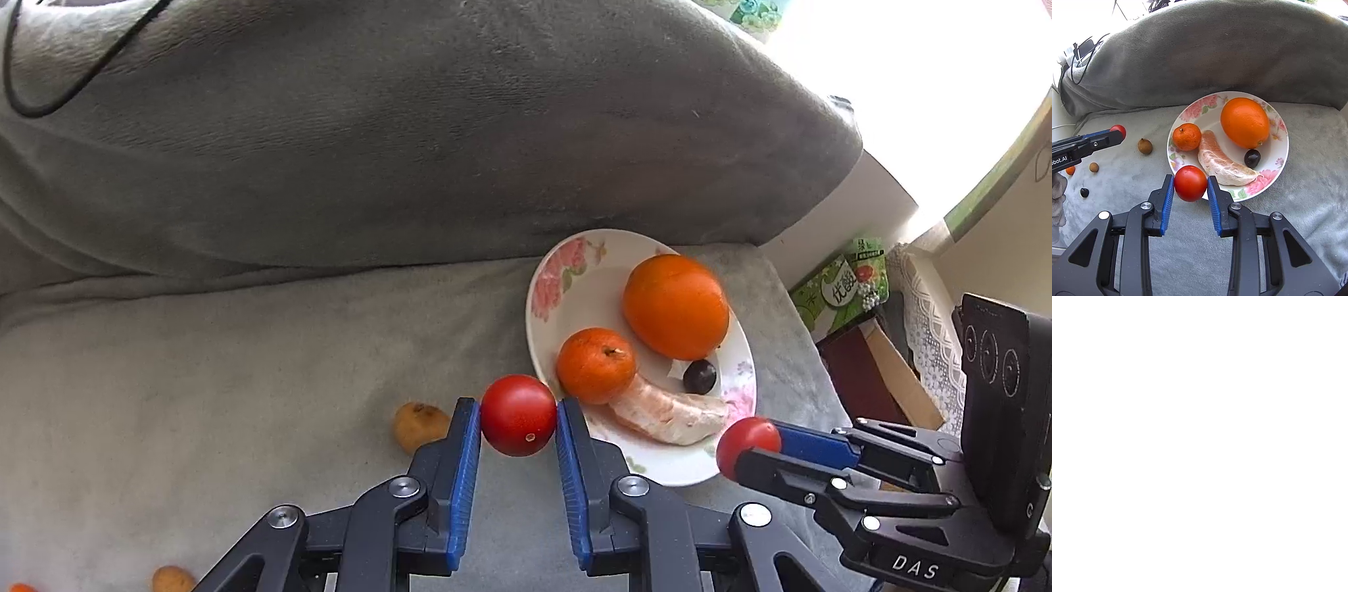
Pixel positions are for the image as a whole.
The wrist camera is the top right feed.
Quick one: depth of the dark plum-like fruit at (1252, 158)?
About 6.9 in from the camera.
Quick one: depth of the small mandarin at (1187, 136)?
About 7.3 in from the camera.
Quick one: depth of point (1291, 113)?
About 8.3 in from the camera.
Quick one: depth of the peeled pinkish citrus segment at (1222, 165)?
About 6.7 in from the camera.
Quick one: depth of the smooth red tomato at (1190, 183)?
About 4.2 in from the camera.
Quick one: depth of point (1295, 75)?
About 6.5 in from the camera.
